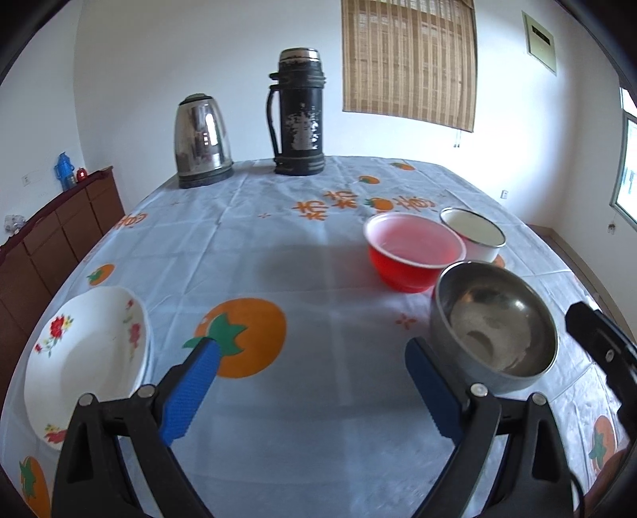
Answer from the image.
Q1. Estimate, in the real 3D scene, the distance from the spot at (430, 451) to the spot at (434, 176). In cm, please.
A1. 71.1 centimeters

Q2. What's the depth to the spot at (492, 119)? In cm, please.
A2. 141.6 centimeters

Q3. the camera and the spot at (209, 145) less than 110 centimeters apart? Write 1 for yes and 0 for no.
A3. 1

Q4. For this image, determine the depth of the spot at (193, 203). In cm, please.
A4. 45.8 centimeters

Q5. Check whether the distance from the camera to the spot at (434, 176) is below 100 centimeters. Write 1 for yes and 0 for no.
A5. 1

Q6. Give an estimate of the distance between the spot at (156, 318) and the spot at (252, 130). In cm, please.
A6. 179.8 centimeters

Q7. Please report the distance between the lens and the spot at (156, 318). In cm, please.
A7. 22.1 centimeters

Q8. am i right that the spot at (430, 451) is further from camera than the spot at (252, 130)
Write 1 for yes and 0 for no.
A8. 0

